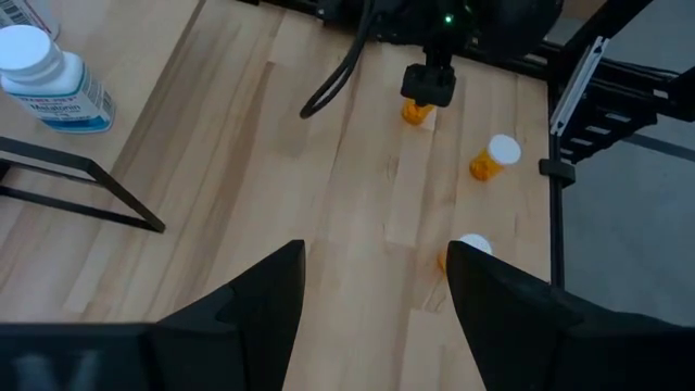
> Distance of the white bottle at (49, 82) from the gripper fingertips?
(A) 287 millimetres
(B) 135 millimetres
A
